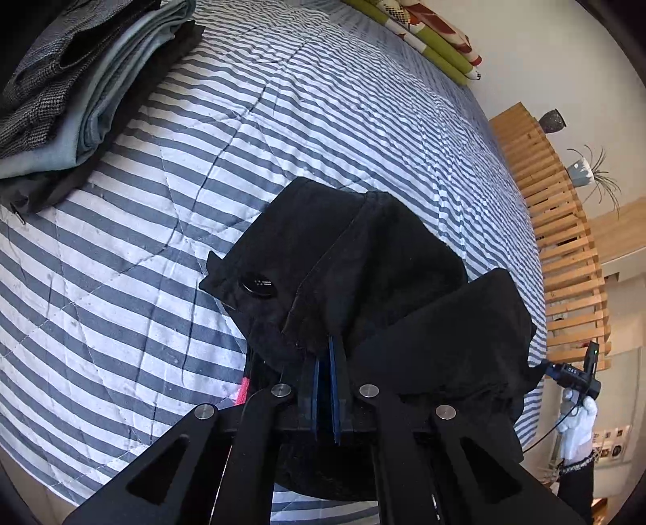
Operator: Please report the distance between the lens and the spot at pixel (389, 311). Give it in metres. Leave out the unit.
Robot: 0.155
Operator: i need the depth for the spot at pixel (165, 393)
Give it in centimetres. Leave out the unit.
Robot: 13.0
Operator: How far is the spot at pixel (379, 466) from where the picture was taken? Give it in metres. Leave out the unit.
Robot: 0.048
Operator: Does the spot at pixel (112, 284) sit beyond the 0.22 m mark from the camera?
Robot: No
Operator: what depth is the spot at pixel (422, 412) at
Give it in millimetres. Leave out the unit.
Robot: 69
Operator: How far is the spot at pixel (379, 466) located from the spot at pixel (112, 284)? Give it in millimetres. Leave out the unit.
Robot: 186
